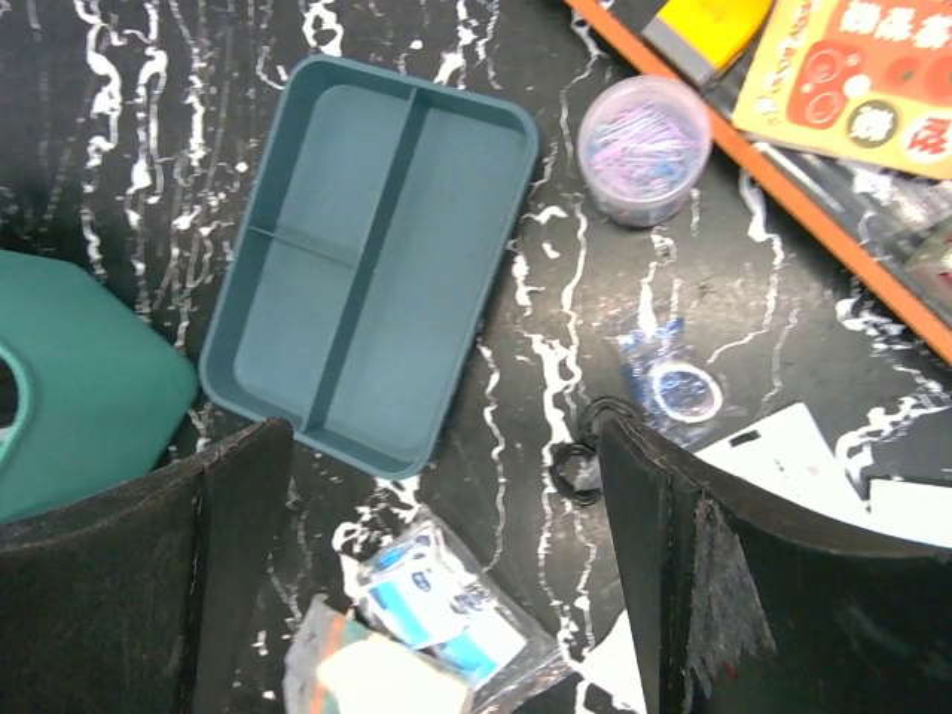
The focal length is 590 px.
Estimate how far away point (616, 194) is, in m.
0.273
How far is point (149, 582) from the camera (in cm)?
8.0
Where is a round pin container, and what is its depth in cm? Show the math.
Position in the image: (643, 131)
Opposite edges: (582, 119), (699, 177)
Size in the image = √((699 − 582)² + (177 − 119)²) = 131 px
Real size ≈ 6.0 cm
Distance from the camera = focal length × real size ÷ size in the image = 590 × 6.0 ÷ 131 = 27.0 cm
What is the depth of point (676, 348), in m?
0.305
